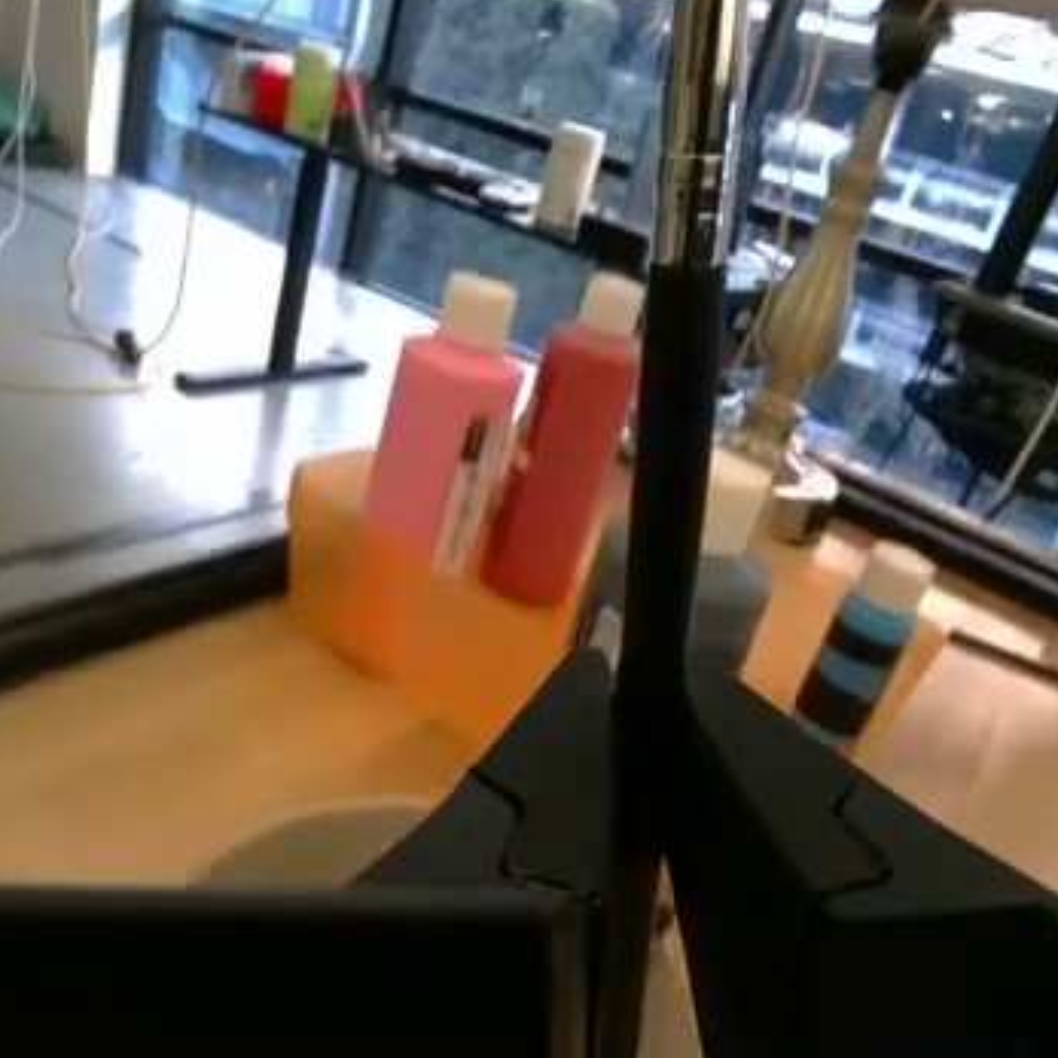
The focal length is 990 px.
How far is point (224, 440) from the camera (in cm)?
267.8
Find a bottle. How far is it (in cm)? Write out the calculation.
Position in the image: (583, 385)
Endpoints: (518, 601), (619, 278)
Size in pixels = sqrt((619 - 518)**2 + (601 - 278)**2) = 338 px
True size ~ 17.1 cm
Depth = focal length * true size / size in pixels = 990 * 17.1 / 338 = 50.1 cm
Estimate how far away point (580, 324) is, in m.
0.467
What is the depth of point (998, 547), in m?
0.765
